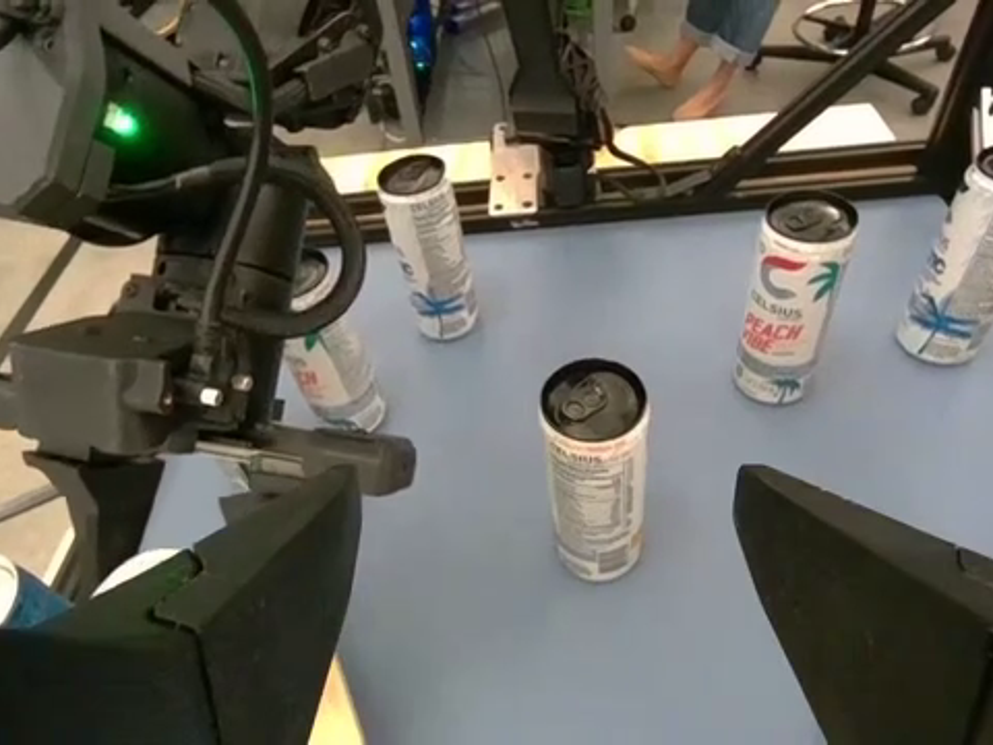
<question>If a vertical line is drawn on the image halfway between the neighbour can at (807, 230) and the white can at (325, 359), is the neighbour can at (807, 230) to its left or right?</question>
<answer>right</answer>
<question>To push the white can at (325, 359) closer to the neighbour can at (807, 230), which way in the camera image should the gripper shove it, right or left?</question>
<answer>right</answer>
